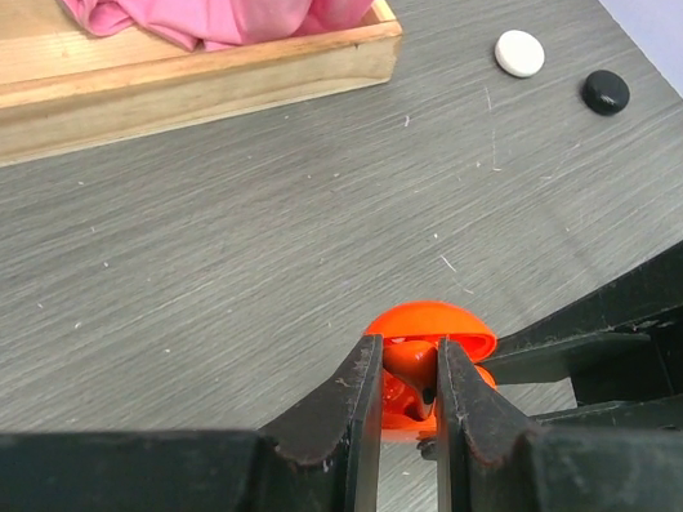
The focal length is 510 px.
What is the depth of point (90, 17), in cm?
36.4
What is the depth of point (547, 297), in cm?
40.7
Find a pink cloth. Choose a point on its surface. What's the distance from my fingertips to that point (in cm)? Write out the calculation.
Where the fingertips would meet: at (405, 349), depth ≈ 14.9 cm
Pink cloth: at (222, 13), depth ≈ 37.3 cm
Forward = object depth - fingertip depth = 37.3 - 14.9 = 22.4 cm
Right of the fingertips ≈ -14.0 cm
Down from the fingertips ≈ -22.5 cm
Straight-line distance = sqrt(forward^2 + right^2 + down^2) = sqrt(22.4^2 + (-14.0)^2 + (-22.5)^2) = 34.7 cm
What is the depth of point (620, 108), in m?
0.507
